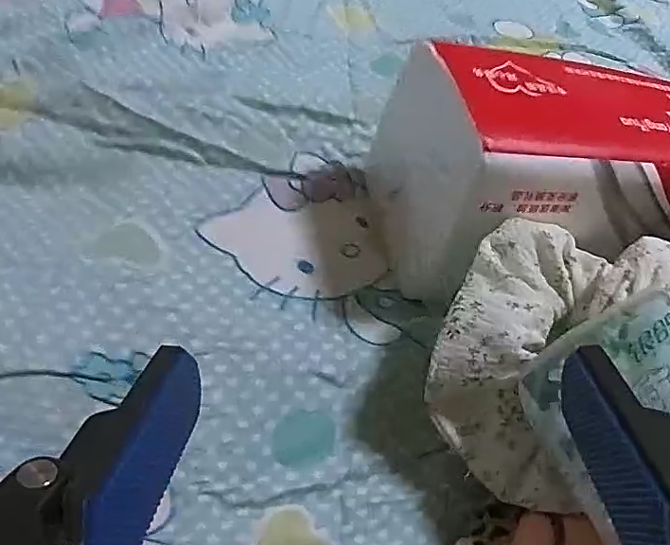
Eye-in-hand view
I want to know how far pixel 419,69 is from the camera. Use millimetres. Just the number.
206
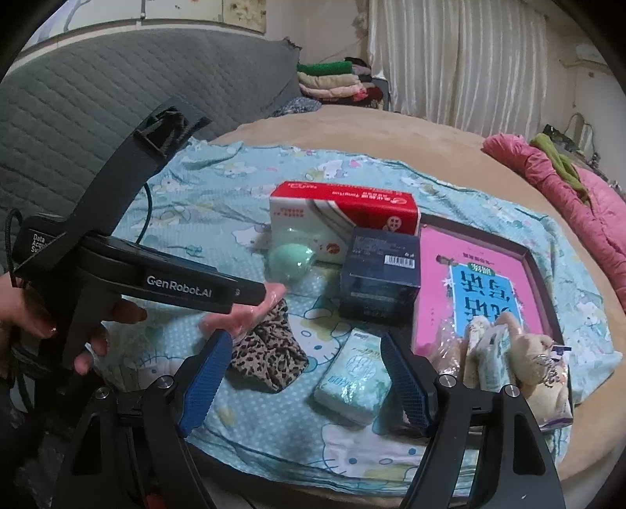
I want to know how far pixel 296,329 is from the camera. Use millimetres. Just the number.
242
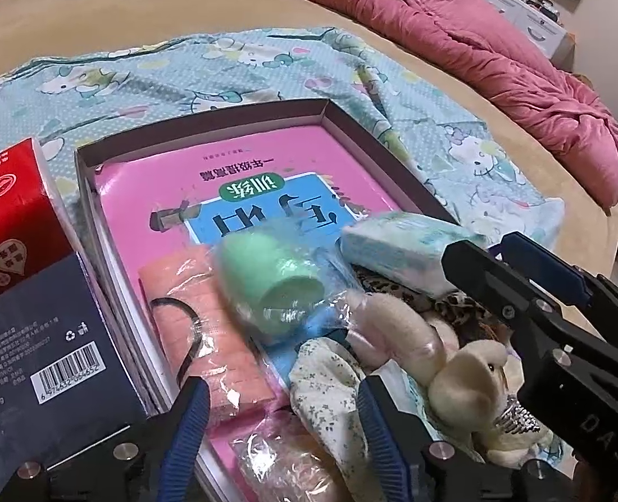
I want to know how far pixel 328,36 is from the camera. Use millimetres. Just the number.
501
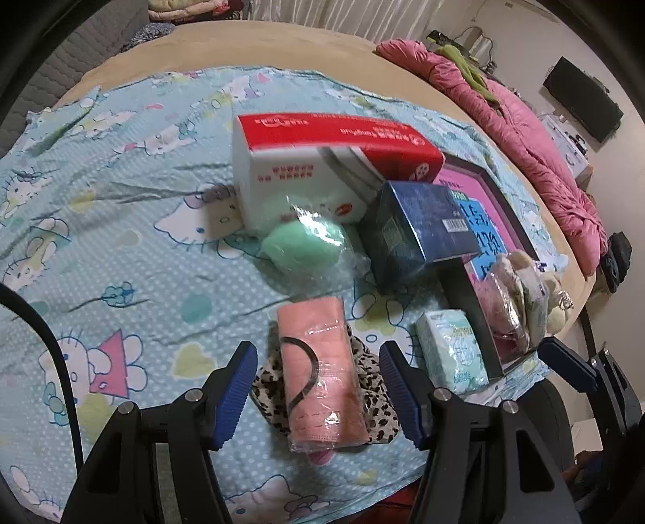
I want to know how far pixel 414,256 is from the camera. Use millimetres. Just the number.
163
